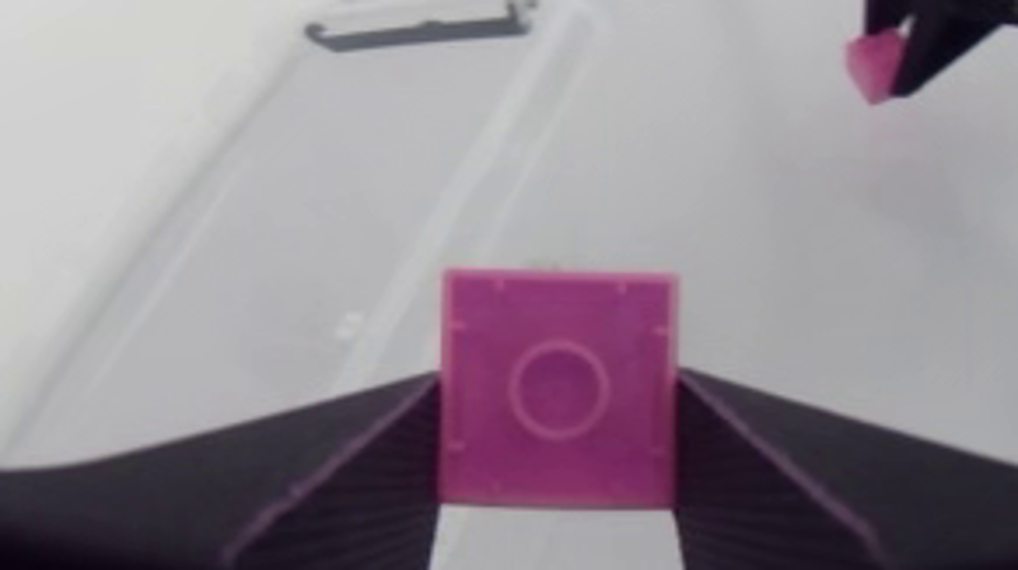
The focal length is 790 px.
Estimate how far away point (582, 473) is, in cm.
9.8
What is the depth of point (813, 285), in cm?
36.6
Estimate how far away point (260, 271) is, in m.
0.525
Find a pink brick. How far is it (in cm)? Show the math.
Pixel: (554, 337)
Endpoints: (555, 506), (559, 275)
Size in pixels = sqrt((559 - 555)^2 + (506 - 275)^2) = 231 px
Actual size ≈ 3.1 cm
Distance from the camera = focal length * actual size / size in pixels = 790 * 3.1 / 231 = 10.6 cm
